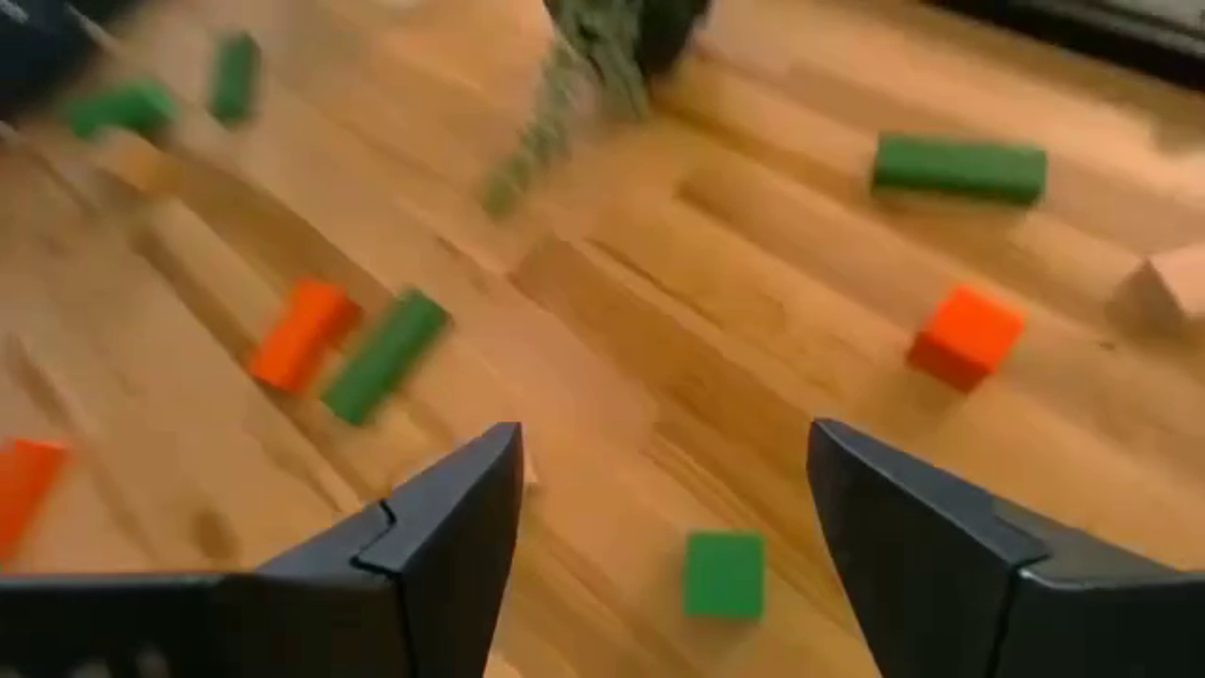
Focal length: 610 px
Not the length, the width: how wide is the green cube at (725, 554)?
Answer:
Approximately 3.1cm.
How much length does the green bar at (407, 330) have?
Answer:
Roughly 7.5cm at its longest.
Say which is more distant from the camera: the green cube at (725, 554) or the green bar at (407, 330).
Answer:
The green bar is deeper.
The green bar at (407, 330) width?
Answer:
Close to 2.8cm.
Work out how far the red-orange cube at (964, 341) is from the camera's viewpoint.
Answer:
24.9cm.
